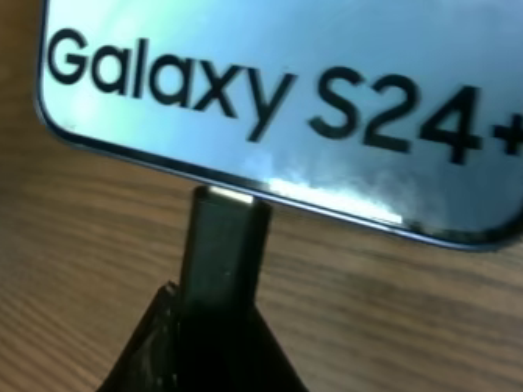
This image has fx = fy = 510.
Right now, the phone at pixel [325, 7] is 6.1 cm from the gripper tips.
